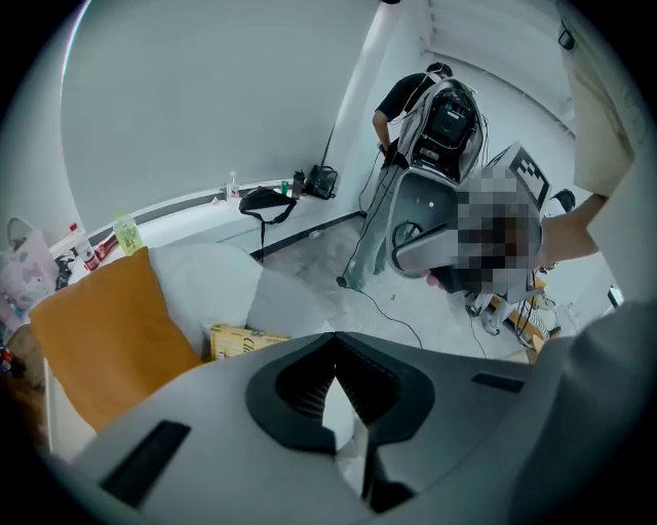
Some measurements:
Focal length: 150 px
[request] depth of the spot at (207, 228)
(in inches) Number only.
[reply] 24.8
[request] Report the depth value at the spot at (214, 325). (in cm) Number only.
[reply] 37.4
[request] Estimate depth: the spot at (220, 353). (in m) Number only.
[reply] 0.363
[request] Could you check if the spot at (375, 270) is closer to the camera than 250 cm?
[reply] yes
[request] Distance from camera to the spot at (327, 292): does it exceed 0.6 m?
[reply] yes
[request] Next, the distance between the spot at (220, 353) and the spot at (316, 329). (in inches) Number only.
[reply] 12.2
